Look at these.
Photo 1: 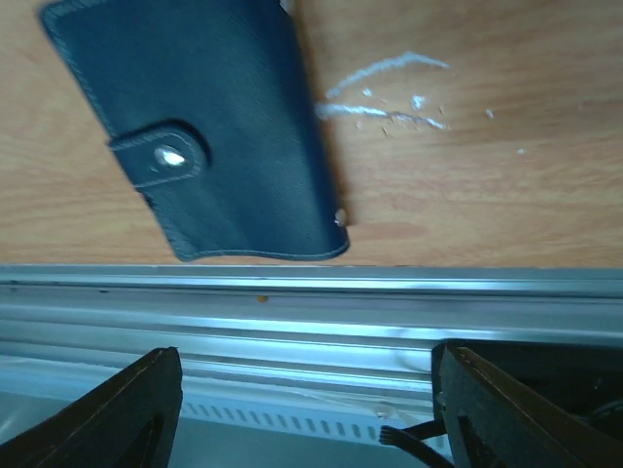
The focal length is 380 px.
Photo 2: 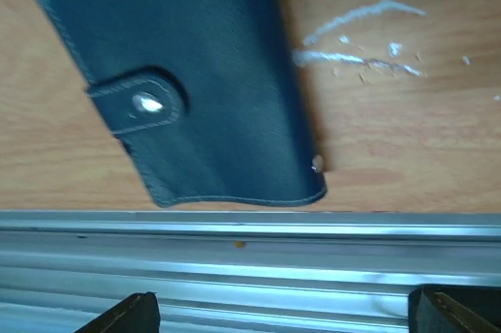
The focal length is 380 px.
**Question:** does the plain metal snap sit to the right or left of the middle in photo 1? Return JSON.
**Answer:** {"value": "left"}

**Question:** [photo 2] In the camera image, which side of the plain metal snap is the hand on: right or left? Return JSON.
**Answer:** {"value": "right"}

